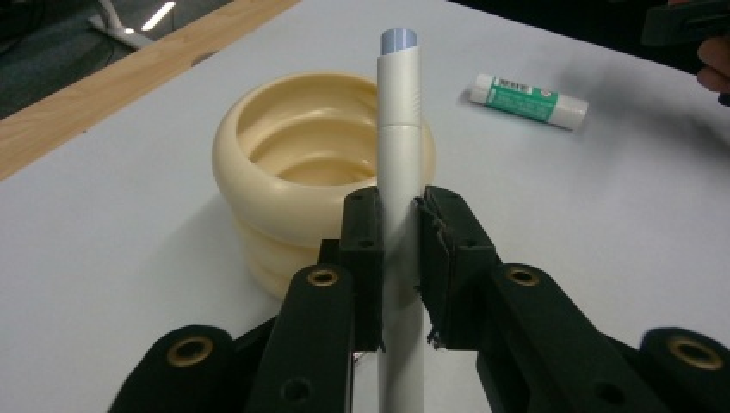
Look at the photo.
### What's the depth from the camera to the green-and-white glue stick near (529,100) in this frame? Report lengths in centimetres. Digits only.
32.1

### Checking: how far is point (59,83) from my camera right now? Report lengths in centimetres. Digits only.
130.2

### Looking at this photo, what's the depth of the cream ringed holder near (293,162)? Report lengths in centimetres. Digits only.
23.4

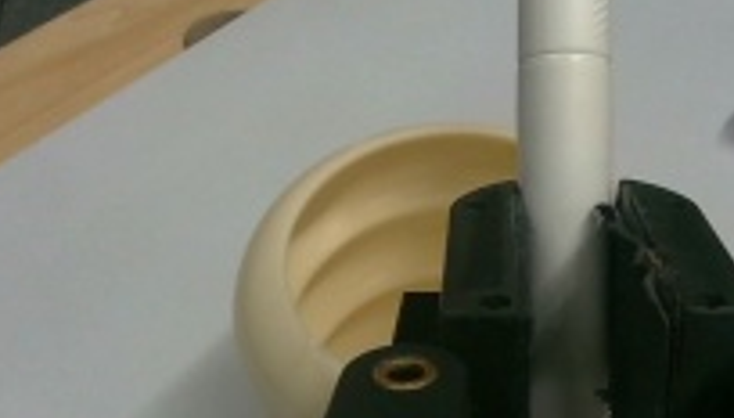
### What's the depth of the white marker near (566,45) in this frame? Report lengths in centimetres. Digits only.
8.9

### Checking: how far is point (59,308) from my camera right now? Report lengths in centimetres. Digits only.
29.3

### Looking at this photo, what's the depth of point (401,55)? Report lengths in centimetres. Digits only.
38.3

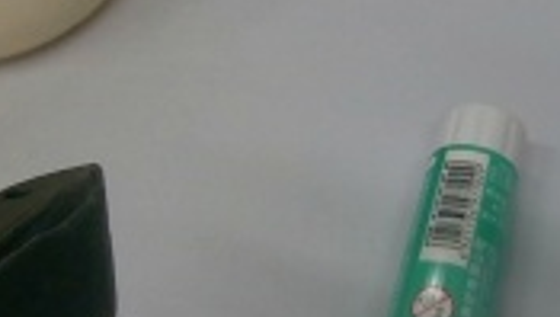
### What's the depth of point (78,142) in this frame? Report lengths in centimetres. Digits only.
24.5

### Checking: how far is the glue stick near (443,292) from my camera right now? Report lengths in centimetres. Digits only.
15.6

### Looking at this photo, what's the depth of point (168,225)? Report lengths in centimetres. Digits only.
21.7

